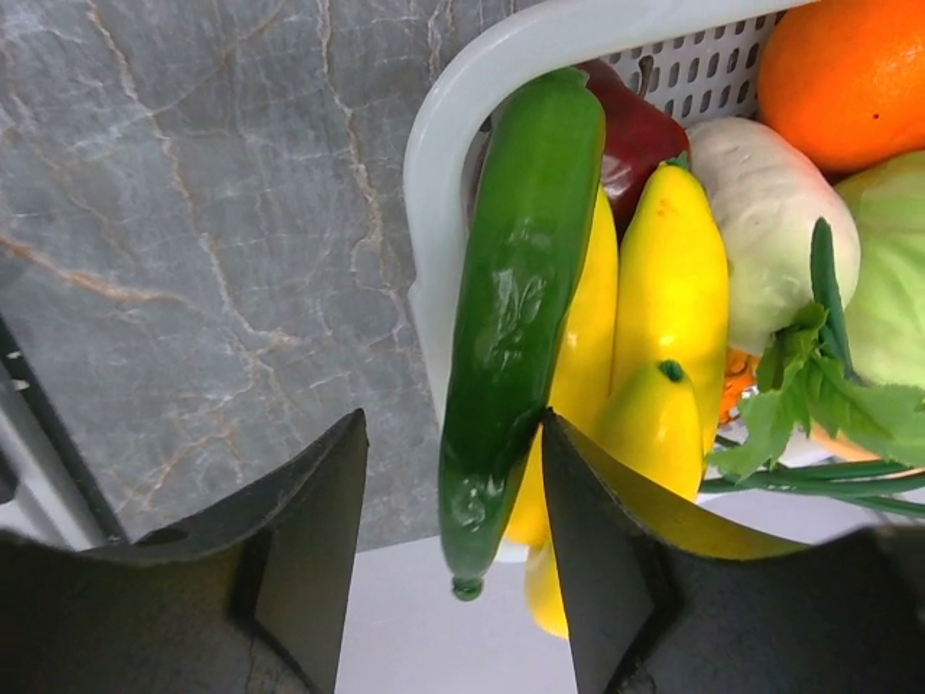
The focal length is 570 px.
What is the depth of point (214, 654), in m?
0.060
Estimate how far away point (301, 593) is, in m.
0.085
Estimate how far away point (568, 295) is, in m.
0.143
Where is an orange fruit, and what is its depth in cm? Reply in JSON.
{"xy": [843, 61], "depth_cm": 19.7}
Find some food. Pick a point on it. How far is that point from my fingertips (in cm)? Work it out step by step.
Where the fingertips would meet: pixel (452, 427), depth ≈ 14.9 cm
Food: pixel (531, 224), depth ≈ 13.7 cm
Ahead = object depth - fingertip depth = 13.7 - 14.9 = -1.2 cm
Right of the fingertips ≈ 1.9 cm
Down from the fingertips ≈ -5.1 cm
Total distance = √(ahead² + right² + down²) = √((-1.2)² + 1.9² + (-5.1)²) = 5.6 cm
